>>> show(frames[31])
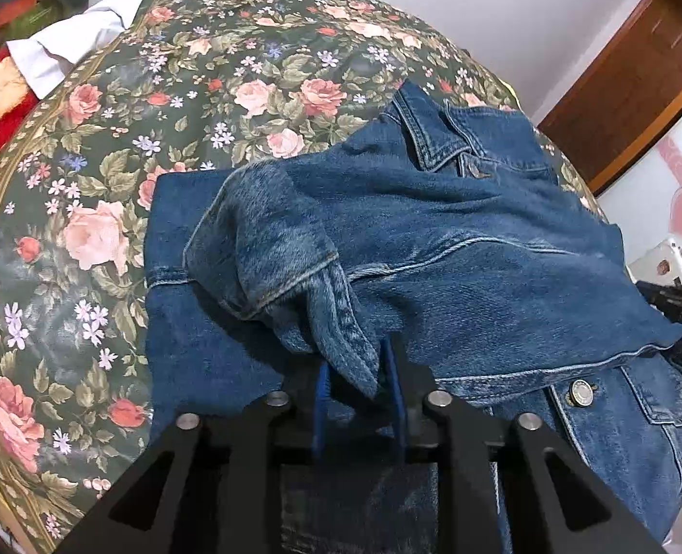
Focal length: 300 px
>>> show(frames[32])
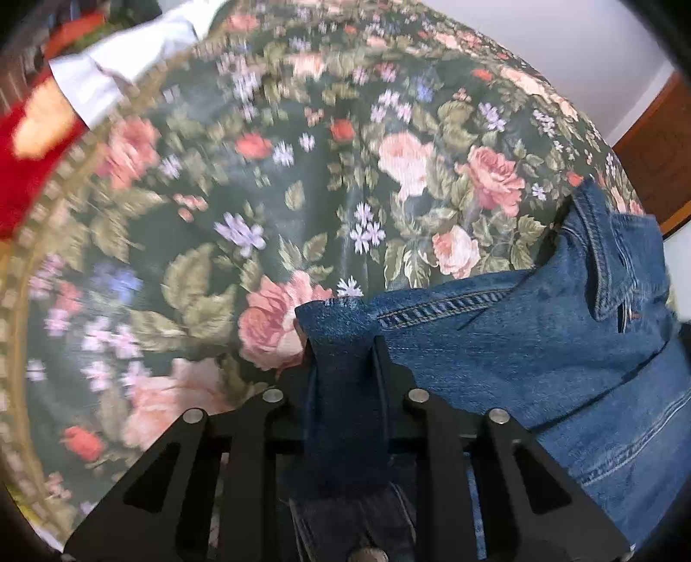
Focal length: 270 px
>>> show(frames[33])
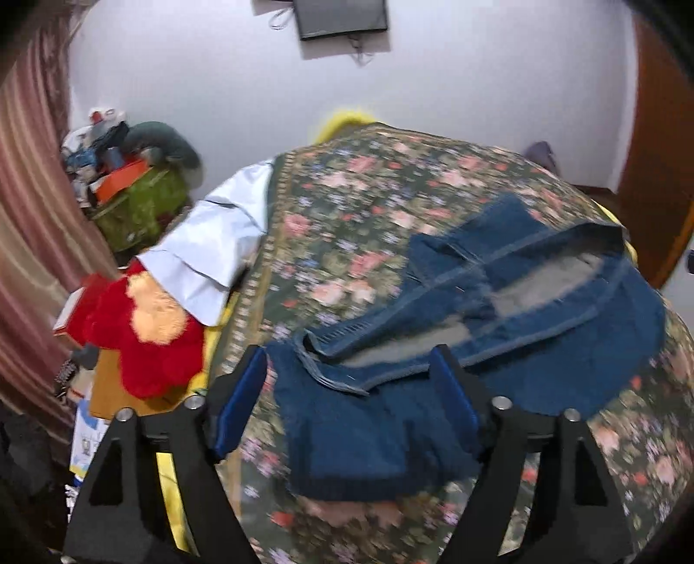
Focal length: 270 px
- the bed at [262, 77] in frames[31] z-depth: 25.5cm
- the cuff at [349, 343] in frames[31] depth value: 11.4cm
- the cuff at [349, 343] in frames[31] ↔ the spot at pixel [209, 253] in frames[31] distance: 8.5cm
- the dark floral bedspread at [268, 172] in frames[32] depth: 15.2cm
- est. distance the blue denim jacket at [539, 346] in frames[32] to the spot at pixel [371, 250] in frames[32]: 11.5cm
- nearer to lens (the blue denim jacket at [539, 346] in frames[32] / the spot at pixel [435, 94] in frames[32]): the blue denim jacket at [539, 346] in frames[32]
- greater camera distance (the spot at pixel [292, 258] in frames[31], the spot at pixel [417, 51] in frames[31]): the spot at pixel [417, 51] in frames[31]
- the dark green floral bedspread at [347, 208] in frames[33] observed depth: 48.1cm
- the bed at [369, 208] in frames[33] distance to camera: 47.9cm
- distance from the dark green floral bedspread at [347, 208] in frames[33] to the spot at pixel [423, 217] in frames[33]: 14.1cm
